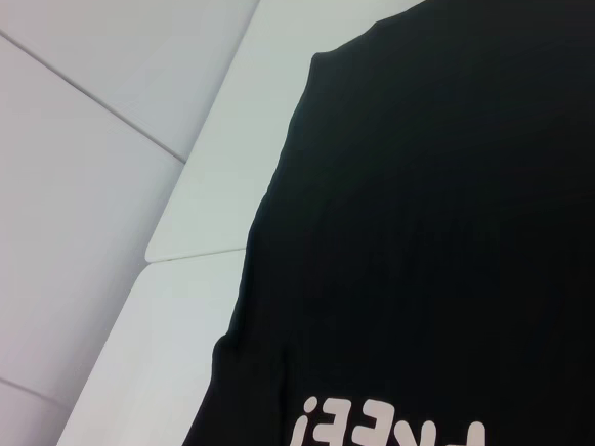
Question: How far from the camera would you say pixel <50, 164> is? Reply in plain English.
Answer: Close to 0.844 m.

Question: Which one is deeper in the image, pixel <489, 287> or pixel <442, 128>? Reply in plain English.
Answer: The more distant is pixel <442, 128>.

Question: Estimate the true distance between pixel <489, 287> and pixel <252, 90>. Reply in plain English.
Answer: The distance is about 0.588 m.

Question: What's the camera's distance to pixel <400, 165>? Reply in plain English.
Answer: I'd say 0.574 m.

